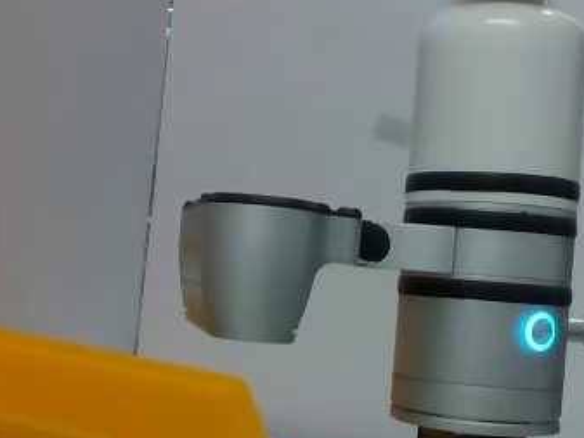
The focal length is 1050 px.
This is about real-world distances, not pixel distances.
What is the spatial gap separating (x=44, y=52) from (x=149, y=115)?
168mm

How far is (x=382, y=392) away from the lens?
33.35 inches

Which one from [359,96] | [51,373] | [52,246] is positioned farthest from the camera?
[359,96]

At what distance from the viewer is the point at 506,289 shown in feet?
1.210

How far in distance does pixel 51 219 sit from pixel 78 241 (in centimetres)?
4.6

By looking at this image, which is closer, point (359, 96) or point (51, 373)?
point (51, 373)

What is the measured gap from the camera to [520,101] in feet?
1.232

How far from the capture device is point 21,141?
68.8 centimetres

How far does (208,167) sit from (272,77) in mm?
90

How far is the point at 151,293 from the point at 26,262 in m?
0.188

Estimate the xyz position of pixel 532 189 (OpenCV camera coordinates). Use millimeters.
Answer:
(85, -10, 374)

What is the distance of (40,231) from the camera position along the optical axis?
0.725 metres

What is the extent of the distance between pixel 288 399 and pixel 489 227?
52.1 cm

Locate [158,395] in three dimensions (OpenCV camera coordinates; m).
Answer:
(-0.069, 0.092, 0.542)

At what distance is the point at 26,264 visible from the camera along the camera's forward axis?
2.341ft

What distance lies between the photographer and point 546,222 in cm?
37.3

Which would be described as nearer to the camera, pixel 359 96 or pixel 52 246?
pixel 52 246

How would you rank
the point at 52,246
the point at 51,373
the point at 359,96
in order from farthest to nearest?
the point at 359,96 → the point at 52,246 → the point at 51,373

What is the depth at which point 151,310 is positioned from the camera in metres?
0.890

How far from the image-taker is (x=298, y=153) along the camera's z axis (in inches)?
33.46

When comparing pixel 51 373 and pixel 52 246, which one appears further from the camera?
pixel 52 246

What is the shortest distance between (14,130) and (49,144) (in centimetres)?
4.3

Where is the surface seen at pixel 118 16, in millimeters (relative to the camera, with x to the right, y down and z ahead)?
(-128, -149, 792)
